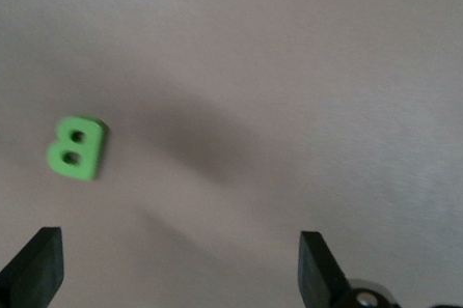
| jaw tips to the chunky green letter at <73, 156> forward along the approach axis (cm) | 5 |
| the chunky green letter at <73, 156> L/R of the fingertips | left |
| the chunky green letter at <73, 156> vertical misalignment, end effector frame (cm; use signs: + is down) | -3 |
